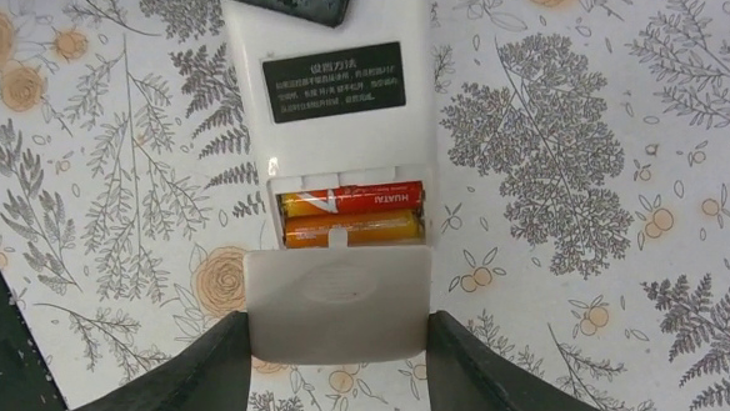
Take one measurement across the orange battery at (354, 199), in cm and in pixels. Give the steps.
Physical size ≈ 4.2 cm
Endpoints: (281, 205), (422, 194)
Size in the image = √((422 − 281)² + (205 − 194)²) = 141 px
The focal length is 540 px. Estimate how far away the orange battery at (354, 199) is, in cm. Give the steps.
Depth = focal length × physical size ÷ size in the image = 540 × 4.2 ÷ 141 = 16.1 cm
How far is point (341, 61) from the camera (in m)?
0.141
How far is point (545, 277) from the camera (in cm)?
27.7
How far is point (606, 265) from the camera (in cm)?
27.4
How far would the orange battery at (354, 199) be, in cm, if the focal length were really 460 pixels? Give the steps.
Depth = focal length × physical size ÷ size in the image = 460 × 4.2 ÷ 141 = 13.7 cm
